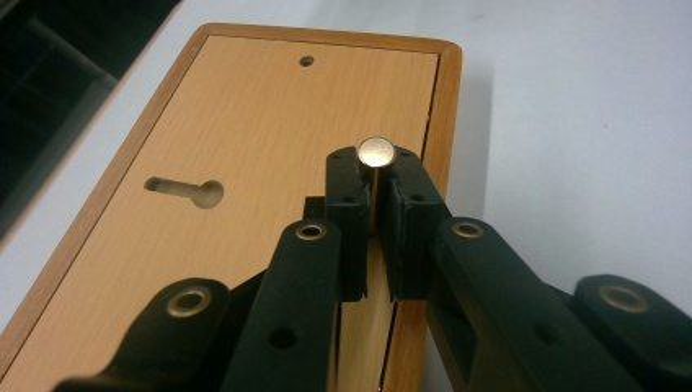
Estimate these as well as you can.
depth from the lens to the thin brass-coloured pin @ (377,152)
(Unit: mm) Approx. 90 mm
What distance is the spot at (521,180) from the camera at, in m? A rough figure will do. Approx. 0.12 m
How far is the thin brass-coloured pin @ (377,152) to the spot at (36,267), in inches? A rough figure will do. Approx. 12 in
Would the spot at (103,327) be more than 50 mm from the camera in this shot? Yes
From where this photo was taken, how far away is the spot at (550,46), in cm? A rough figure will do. Approx. 15 cm
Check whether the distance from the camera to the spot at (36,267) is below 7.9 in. No
